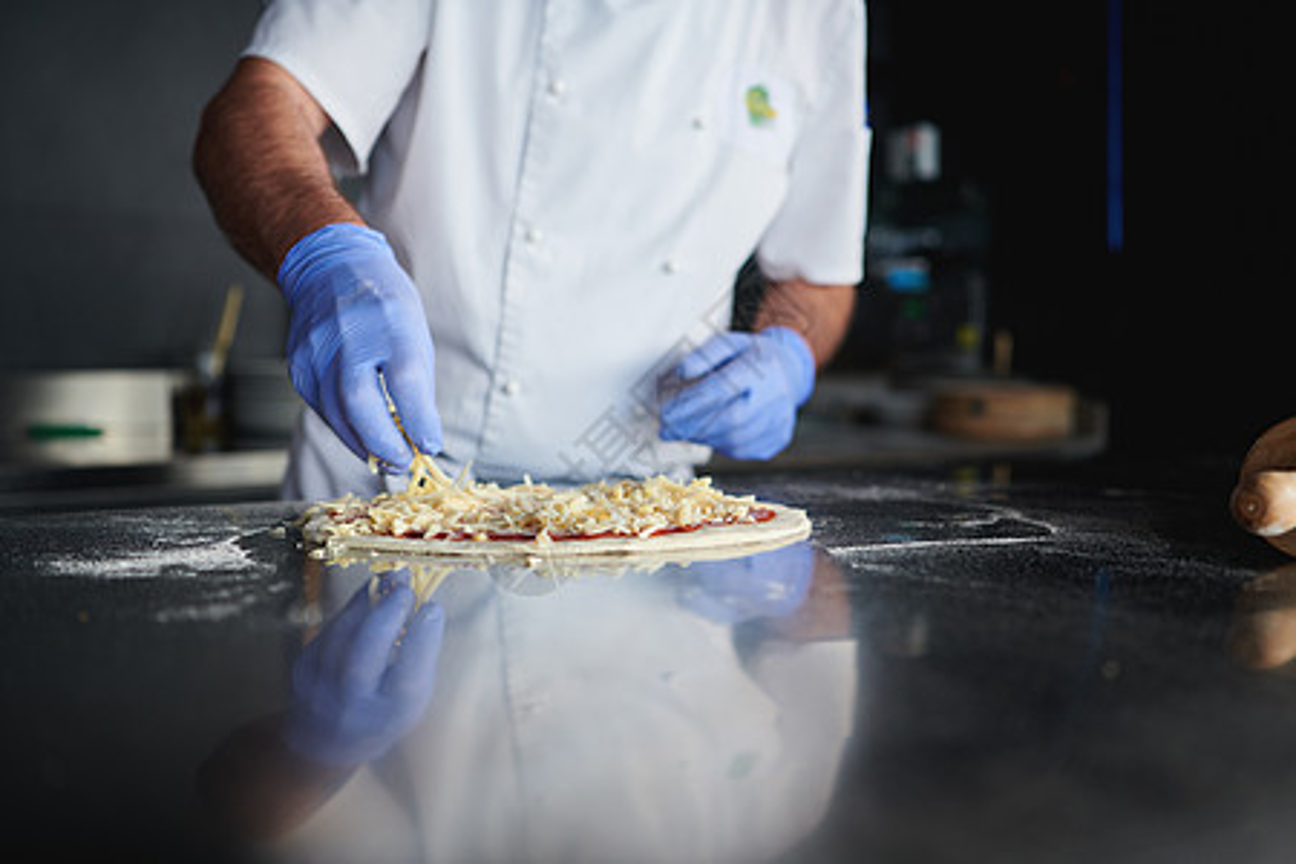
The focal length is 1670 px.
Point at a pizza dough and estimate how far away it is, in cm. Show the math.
Position in the image: (551, 522)
Edge pixels: (303, 522), (804, 522)
Size in pixels = 804 - 303 = 501 px
Actual size ≈ 31.4 cm
Distance from the camera = focal length × actual size / size in pixels = 1670 × 31.4 / 501 = 104.7 cm
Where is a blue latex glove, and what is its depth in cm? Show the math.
Position in the image: (361, 341)
Edge pixels: (321, 228), (401, 465)
Size in pixels = √((401 - 321)² + (465 - 228)²) = 250 px
Actual size ≈ 16.3 cm
Distance from the camera = focal length × actual size / size in pixels = 1670 × 16.3 / 250 = 108.9 cm
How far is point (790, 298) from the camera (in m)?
1.491
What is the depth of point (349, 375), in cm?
107.4
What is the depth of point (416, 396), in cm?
108.8
